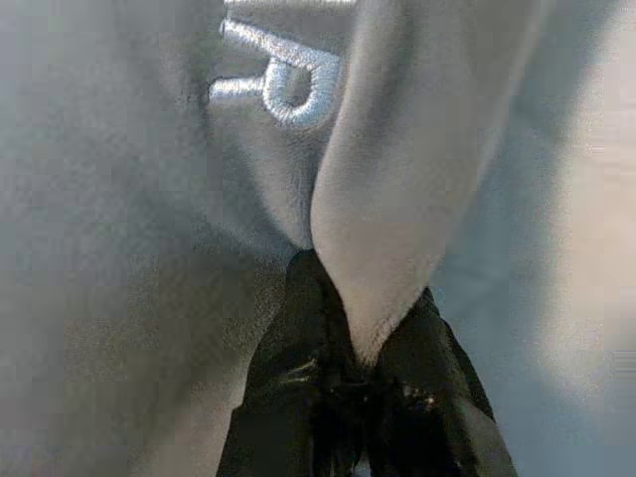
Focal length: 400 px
Can you measure the spot at pixel (358,79) to the grey pillow @ (382,198) (centimetres)?

2.1 cm

Can you measure the spot at pixel (85,361) to the spot at pixel (564,425) (centimetres)?

12.5 cm

What distance is there between the spot at pixel (236,253) and the spot at pixel (131,64) (centimetres)?

4.2 cm

Can you tell how far the grey pillow @ (382,198) is from the camera (centimetres)?

7.0 cm

